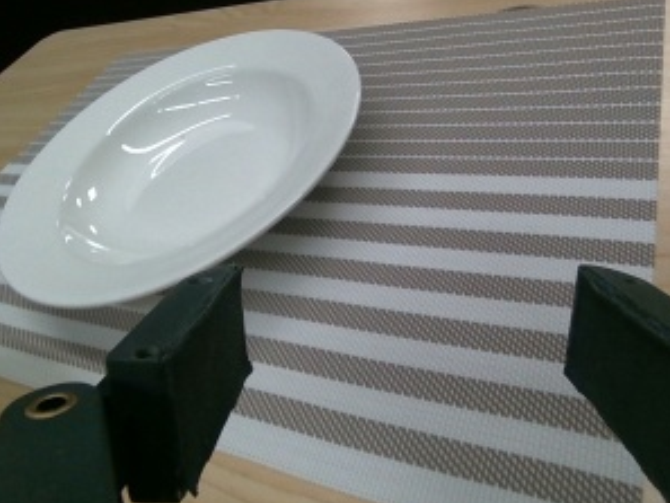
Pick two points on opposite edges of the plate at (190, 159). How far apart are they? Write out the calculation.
True span ≈ 20.3 cm
Edges: (8, 281), (347, 54)
Span in the image = √((347 − 8)² + (281 − 54)²) = 408 px
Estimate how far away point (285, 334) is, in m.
0.212
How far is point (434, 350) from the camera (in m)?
0.186
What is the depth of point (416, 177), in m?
0.246
